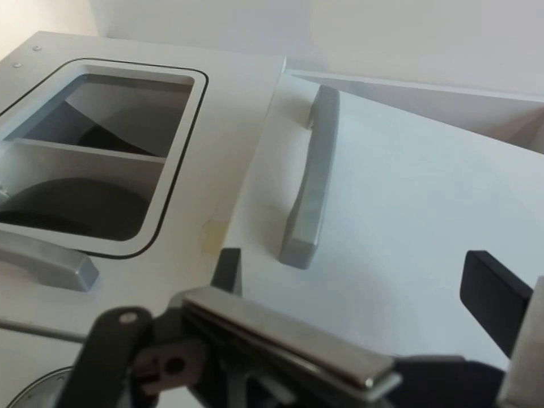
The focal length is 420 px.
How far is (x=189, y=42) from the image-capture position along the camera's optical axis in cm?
46.6

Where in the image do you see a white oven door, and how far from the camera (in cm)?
[174, 161], 28.8 cm

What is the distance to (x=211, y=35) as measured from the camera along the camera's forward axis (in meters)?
0.455

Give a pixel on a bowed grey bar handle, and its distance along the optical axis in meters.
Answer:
[315, 181], 0.186 meters

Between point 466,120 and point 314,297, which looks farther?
point 466,120

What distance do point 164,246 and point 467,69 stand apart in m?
0.359

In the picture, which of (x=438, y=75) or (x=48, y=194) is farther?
(x=438, y=75)

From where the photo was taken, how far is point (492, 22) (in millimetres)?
389

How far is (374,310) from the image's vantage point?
17.5 centimetres

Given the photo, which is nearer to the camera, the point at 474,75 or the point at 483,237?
the point at 483,237

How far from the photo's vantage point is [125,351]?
0.293 feet

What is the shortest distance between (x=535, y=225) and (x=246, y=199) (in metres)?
0.166

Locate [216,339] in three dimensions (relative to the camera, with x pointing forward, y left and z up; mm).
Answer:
(101, 13, -33)

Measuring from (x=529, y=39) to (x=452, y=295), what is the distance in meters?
0.326

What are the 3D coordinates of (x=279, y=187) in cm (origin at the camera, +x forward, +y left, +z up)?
(21.5, -0.4, 0.8)

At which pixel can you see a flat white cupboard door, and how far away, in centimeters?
(420,210), 22.1 centimeters

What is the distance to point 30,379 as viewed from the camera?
18.4 centimetres

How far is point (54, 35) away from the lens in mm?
413

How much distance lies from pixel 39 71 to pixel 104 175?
133 mm

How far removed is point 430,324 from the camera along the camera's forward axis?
0.176m
